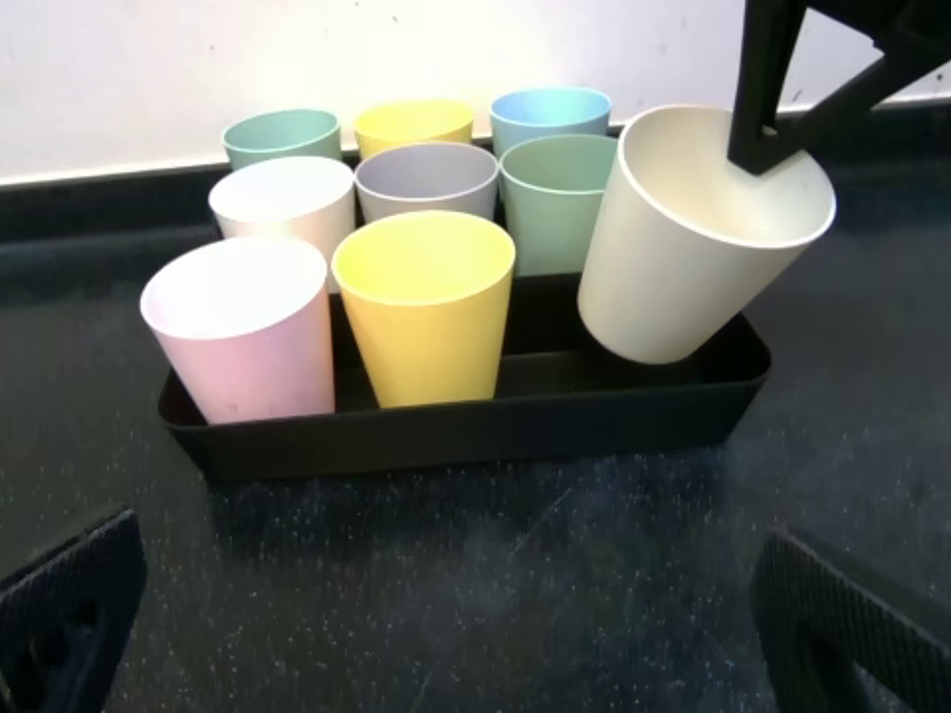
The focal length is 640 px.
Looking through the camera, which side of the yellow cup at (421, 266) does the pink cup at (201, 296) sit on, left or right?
left
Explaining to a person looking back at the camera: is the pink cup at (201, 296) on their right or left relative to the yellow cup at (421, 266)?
right
